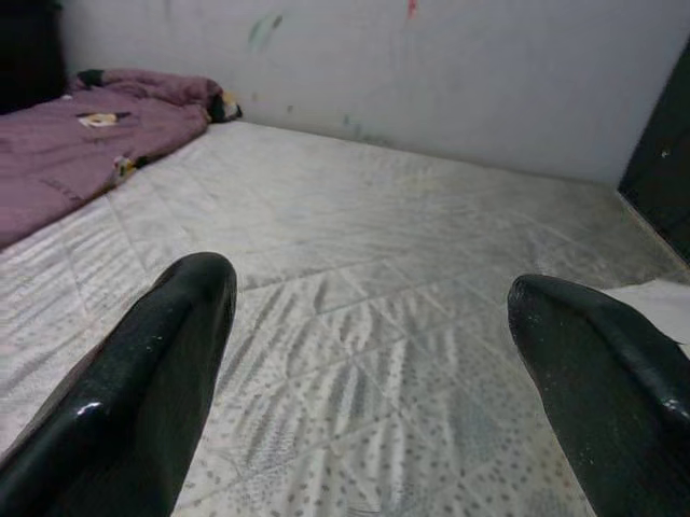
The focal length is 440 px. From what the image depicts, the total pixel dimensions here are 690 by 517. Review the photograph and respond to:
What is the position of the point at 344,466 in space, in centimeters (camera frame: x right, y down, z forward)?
(-0.3, 22.2, 45.9)

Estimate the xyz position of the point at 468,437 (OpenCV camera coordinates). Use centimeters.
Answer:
(14.1, 21.2, 50.8)

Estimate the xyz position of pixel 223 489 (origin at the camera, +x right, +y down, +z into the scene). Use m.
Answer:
(-0.120, 0.227, 0.424)

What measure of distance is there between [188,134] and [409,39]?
0.681 metres

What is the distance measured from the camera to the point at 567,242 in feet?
3.179

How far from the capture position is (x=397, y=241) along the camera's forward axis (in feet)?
2.887

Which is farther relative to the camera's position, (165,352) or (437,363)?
(437,363)

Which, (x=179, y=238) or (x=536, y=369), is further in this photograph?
(x=179, y=238)

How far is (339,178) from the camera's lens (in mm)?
1124

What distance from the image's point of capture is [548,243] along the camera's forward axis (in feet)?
3.127

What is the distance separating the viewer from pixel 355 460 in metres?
0.467

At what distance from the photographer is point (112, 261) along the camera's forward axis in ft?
2.350

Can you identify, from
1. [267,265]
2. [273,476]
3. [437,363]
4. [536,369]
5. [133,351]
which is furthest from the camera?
[267,265]

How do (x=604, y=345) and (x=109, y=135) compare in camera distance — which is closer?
(x=604, y=345)

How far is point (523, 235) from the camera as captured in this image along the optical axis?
97.4 cm

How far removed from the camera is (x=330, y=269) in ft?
2.521

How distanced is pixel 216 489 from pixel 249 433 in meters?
0.068

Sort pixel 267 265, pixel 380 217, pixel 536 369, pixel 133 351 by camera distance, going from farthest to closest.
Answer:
pixel 380 217
pixel 267 265
pixel 536 369
pixel 133 351

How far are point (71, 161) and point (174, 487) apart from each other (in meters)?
1.085

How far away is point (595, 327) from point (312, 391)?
49.8 centimetres

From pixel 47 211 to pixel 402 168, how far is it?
2.784 feet

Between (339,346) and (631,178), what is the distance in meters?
1.069

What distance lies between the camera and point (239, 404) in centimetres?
50.9
